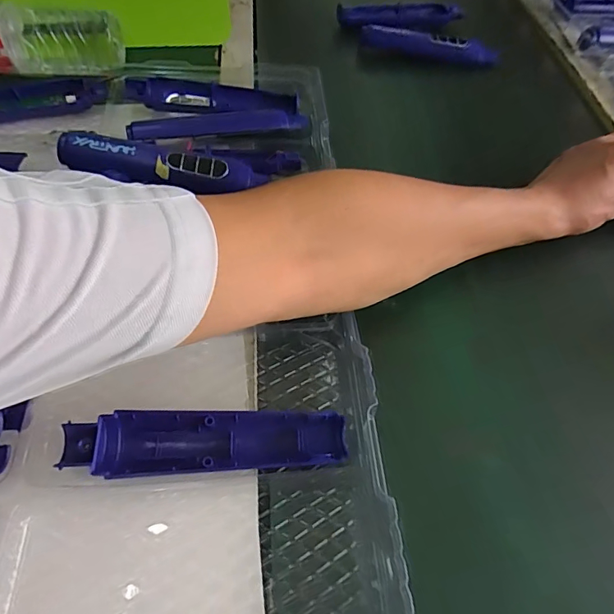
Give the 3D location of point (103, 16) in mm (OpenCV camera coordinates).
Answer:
(-223, -317, 507)

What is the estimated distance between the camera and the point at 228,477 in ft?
0.934

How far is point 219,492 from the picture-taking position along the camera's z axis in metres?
0.280

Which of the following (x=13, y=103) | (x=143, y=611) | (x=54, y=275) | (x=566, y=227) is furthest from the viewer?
(x=13, y=103)

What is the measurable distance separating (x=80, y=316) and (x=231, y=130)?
30.9 cm

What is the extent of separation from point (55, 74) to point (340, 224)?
44.5 centimetres

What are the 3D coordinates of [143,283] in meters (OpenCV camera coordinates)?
(-0.072, -0.010, 0.204)

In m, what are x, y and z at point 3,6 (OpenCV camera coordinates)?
(-0.321, -0.317, 0.491)

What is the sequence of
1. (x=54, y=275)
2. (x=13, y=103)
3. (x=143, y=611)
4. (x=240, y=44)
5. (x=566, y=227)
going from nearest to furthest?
(x=54, y=275)
(x=143, y=611)
(x=566, y=227)
(x=13, y=103)
(x=240, y=44)

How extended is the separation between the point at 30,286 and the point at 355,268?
17.8 cm

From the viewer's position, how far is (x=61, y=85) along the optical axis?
470 mm

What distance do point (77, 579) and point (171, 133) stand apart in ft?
1.174

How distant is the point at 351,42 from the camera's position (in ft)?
2.056

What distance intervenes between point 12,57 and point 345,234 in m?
0.456

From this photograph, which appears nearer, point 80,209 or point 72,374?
point 80,209

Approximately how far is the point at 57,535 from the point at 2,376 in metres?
0.121

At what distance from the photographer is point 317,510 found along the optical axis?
0.280 m

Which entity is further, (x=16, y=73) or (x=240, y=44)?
(x=240, y=44)

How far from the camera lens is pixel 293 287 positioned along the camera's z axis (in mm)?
267

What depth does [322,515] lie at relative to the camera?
0.279 metres

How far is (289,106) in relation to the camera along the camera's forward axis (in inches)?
18.89

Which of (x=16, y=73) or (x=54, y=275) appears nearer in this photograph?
(x=54, y=275)

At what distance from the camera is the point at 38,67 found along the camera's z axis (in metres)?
0.510
